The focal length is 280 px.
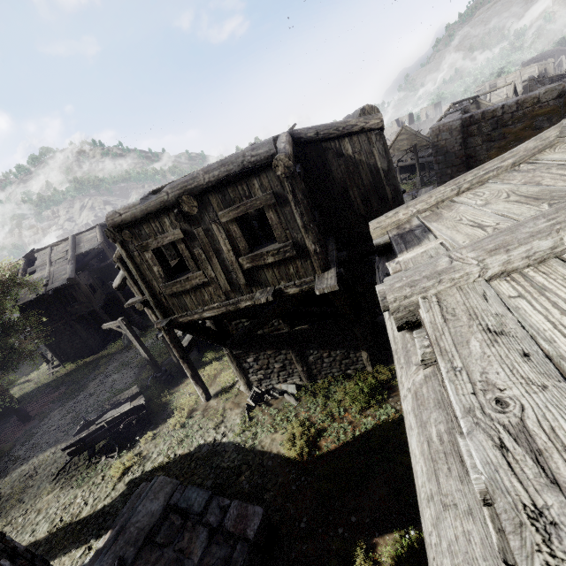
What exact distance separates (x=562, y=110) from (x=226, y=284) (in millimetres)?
14654

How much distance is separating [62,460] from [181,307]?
1161 centimetres

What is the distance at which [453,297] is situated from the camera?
70.6 inches

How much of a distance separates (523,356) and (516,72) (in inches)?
3070

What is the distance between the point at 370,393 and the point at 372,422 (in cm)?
94

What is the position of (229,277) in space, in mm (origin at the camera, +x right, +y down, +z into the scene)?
(-1323, -142, 6996)

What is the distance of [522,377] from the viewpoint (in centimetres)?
115

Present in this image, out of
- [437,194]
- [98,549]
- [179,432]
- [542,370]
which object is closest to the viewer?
[542,370]

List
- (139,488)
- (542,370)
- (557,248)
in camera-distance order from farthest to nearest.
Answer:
(139,488)
(557,248)
(542,370)

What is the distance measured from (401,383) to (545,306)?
36.0 inches

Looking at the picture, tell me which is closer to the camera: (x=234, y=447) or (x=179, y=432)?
(x=234, y=447)

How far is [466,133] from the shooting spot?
518 inches

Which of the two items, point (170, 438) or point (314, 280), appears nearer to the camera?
point (314, 280)

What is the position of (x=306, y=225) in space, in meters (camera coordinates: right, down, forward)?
(0.51, -1.24, 6.13)

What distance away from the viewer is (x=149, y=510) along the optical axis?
22.8 feet

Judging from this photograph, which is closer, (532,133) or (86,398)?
(532,133)

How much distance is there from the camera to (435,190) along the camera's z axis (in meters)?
3.74

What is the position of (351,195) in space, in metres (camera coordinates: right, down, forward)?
(1.92, -2.46, 7.91)

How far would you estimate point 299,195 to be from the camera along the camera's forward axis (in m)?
5.93

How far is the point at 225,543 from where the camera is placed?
576cm

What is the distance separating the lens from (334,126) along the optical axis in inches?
288

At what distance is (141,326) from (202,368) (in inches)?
520

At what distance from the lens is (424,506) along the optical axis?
128 centimetres
